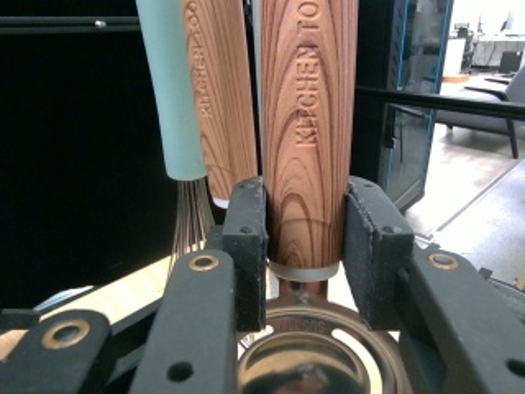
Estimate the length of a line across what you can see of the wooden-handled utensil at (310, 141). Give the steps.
Physical size ≈ 2.2 cm
Edge pixels: (263, 141), (350, 141)
Size in the image = 350 - 263 = 87 px
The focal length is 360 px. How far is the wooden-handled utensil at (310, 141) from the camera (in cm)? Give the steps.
Depth = focal length * physical size / size in the image = 360 * 2.2 / 87 = 9.1 cm
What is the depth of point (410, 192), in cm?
212.9
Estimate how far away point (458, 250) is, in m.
1.763
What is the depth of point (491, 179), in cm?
250.6
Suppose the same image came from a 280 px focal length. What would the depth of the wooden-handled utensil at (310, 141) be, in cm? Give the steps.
Depth = focal length * physical size / size in the image = 280 * 2.2 / 87 = 7.1 cm
